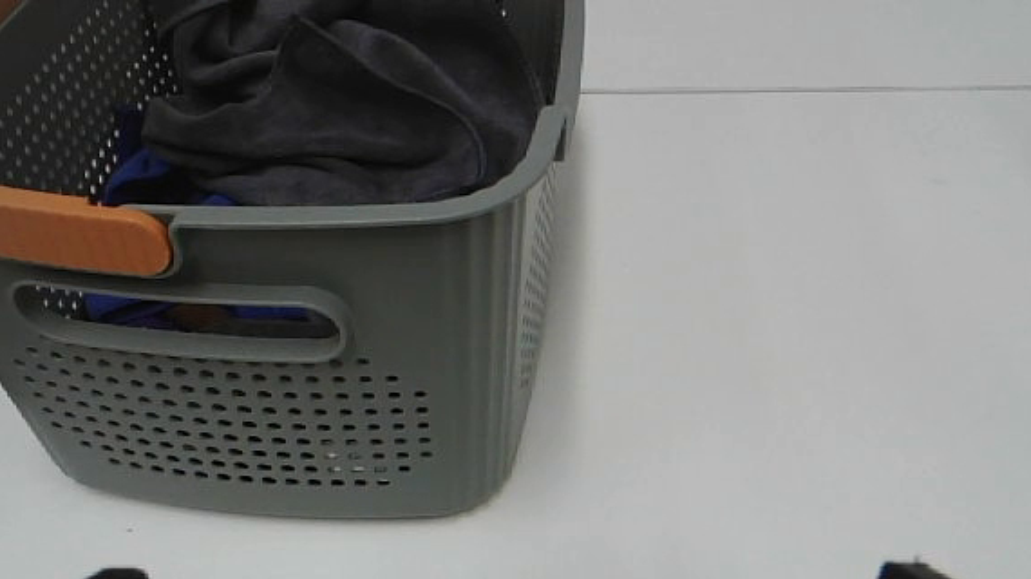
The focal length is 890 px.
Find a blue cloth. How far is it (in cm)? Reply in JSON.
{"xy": [147, 180], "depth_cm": 48.9}
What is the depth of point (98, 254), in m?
0.29
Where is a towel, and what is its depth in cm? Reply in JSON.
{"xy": [355, 109], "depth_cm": 48.1}
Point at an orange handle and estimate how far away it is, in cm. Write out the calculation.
Pixel: (47, 228)
Edges: (48, 267), (59, 193)
Size in pixels = √((59 − 48)² + (267 − 193)²) = 75 px
Real size ≈ 2.6 cm
Depth = focal length × real size / size in pixels = 890 × 2.6 / 75 = 30.9 cm
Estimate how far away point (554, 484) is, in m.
0.45
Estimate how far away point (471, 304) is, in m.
0.32
